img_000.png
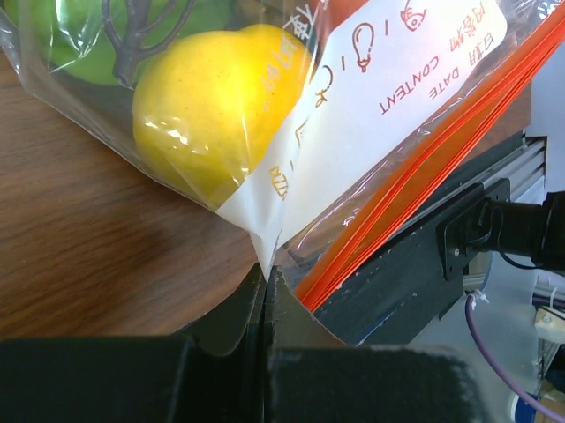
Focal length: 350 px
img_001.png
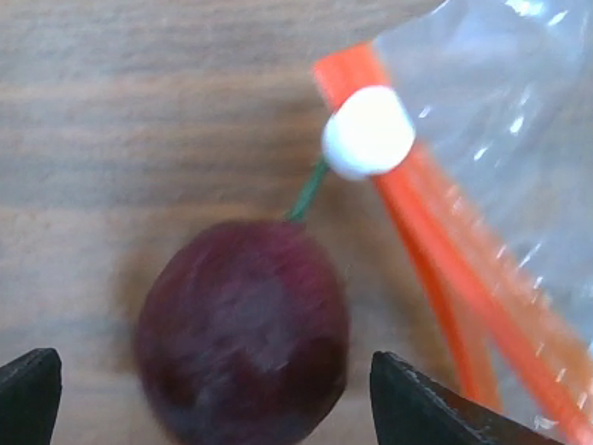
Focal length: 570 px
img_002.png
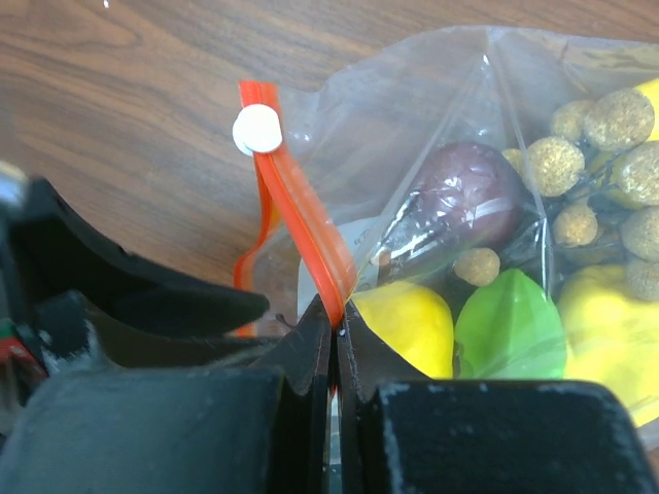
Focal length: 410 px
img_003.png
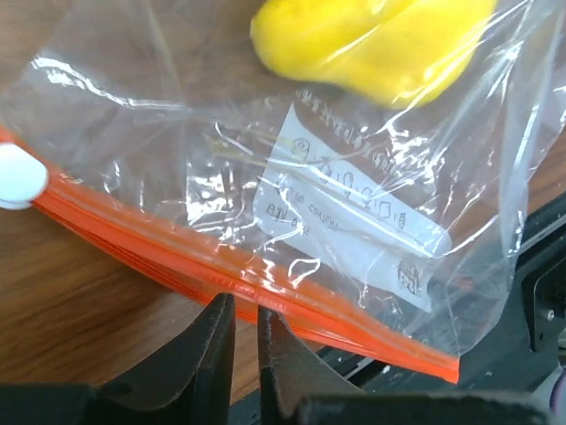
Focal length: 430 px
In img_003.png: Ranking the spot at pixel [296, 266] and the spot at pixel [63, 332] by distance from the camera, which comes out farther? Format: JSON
{"answer": "spot at pixel [296, 266]"}
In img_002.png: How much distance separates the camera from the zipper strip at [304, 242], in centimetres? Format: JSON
{"answer_cm": 11.5}
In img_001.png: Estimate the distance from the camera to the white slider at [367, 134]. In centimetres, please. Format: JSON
{"answer_cm": 14.0}
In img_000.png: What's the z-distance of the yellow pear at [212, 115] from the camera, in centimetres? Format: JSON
{"answer_cm": 10.3}
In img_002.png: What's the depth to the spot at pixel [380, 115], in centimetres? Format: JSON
{"answer_cm": 25.5}
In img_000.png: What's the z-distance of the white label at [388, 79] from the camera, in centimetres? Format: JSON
{"answer_cm": 12.0}
